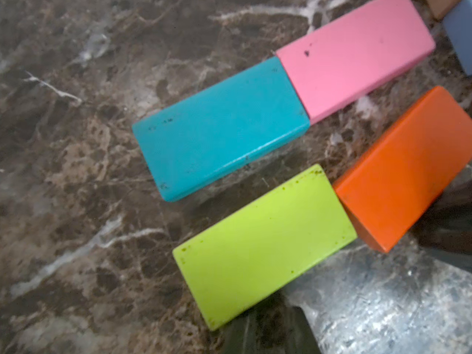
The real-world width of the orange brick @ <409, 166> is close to 30 mm.
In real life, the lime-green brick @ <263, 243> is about 61 mm long.
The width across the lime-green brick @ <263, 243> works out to 30 mm.
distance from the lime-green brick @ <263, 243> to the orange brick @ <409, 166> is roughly 62 mm
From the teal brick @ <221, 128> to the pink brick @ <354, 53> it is 60 mm.
